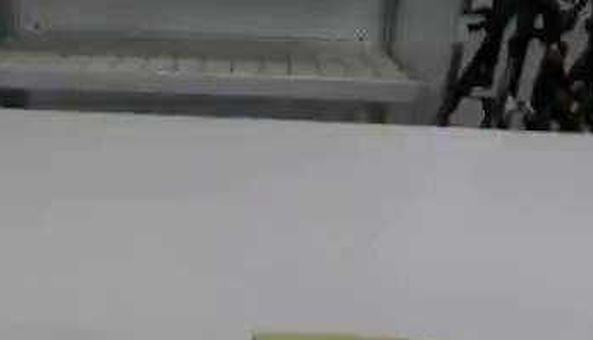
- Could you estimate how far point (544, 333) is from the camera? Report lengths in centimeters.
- 33.0 centimeters
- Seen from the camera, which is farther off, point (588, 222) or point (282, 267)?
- Point (588, 222)
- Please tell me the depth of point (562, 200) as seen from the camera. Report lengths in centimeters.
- 51.6 centimeters
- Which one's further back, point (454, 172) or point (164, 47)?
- Point (164, 47)
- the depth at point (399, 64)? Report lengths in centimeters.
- 127.6 centimeters
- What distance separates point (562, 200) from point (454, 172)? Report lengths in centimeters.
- 9.5 centimeters
